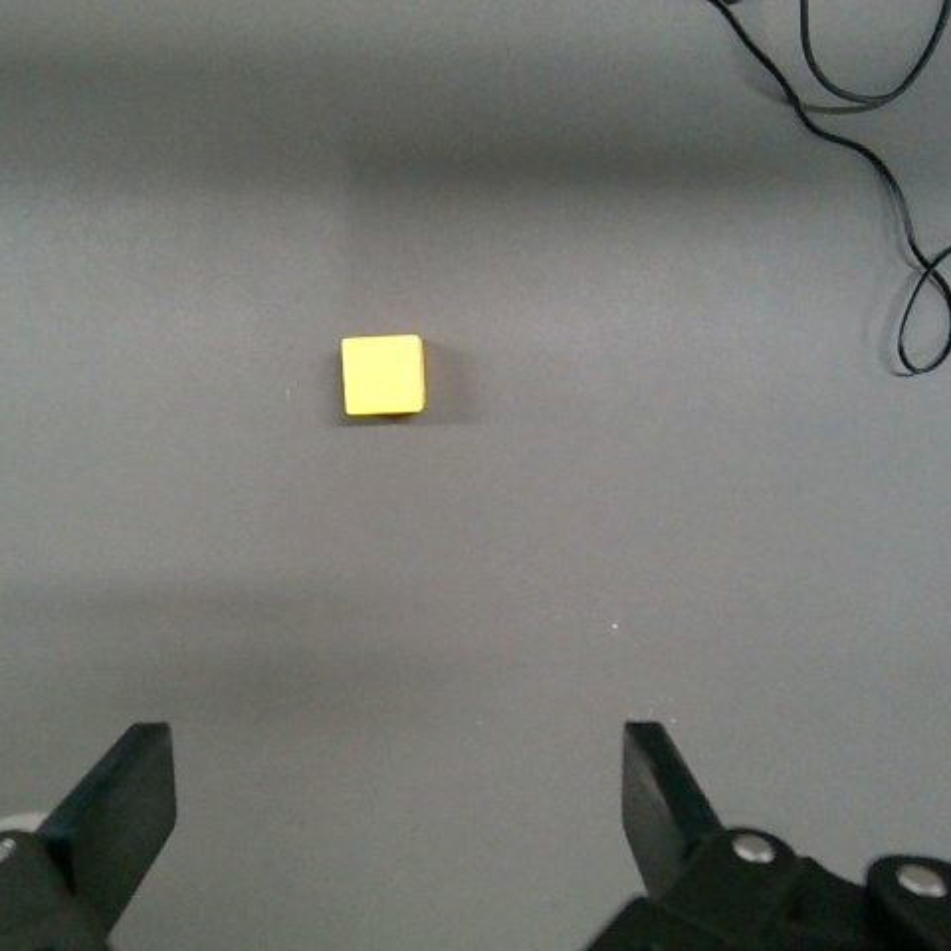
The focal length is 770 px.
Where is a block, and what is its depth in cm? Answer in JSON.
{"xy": [385, 385], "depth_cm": 50.0}
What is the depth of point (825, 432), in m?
0.540
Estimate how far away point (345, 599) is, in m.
0.568
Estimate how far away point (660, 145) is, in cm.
52.0
